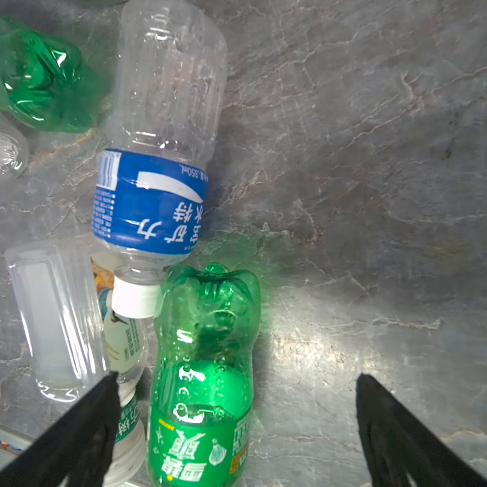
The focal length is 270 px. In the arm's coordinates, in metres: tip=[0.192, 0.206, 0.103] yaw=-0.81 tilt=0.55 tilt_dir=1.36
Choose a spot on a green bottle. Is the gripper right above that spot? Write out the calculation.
Green bottle: pixel (201, 380)
Going straight down, the gripper lands at: (279, 313)
Error right in the image ≈ -0.032 m
Error up in the image ≈ -0.021 m
Image right, in the arm's axes = (cos(yaw), sin(yaw)) = (cos(-0.81), sin(-0.81)) = (0.689, -0.724)
Image up, in the arm's axes = (-sin(yaw), cos(yaw)) = (0.724, 0.689)
Move = error right * image right + error up * image up = -0.032 * (0.689, -0.724) + (-0.021) * (0.724, 0.689) = (-0.037, 0.009) m
Goal = tip + move = (0.192, 0.206) + (-0.037, 0.009) = (0.155, 0.215) m
Distance to move = sqrt((-0.037)^2 + 0.009^2) = 0.038 m
Lined up (within 0.02 m)? 0.038 >= 0.02, so no
